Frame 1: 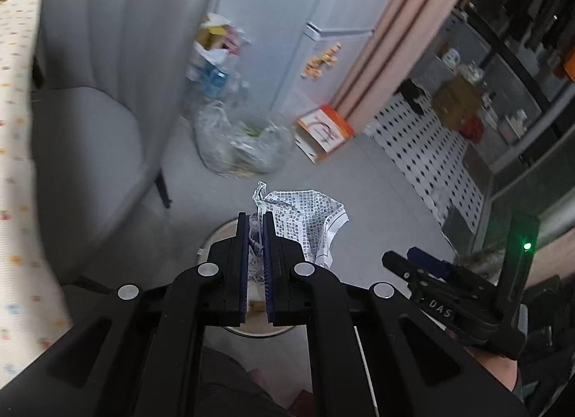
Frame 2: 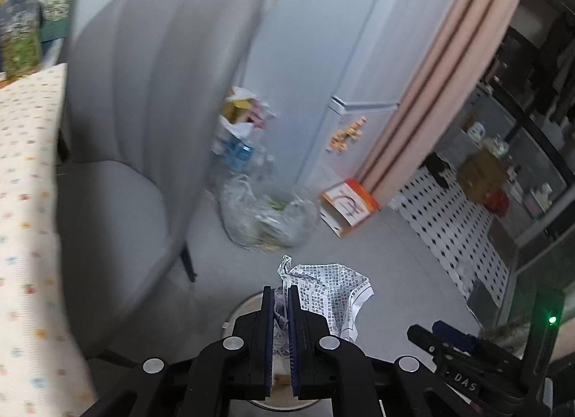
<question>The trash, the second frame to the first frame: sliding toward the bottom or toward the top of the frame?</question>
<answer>Toward the top.</answer>
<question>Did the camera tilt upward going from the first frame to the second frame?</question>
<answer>Yes.</answer>
